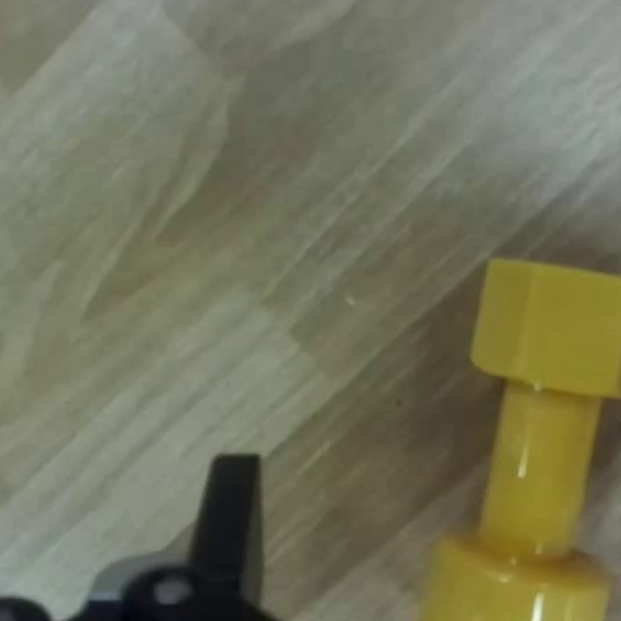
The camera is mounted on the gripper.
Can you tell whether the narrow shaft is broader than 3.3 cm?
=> No
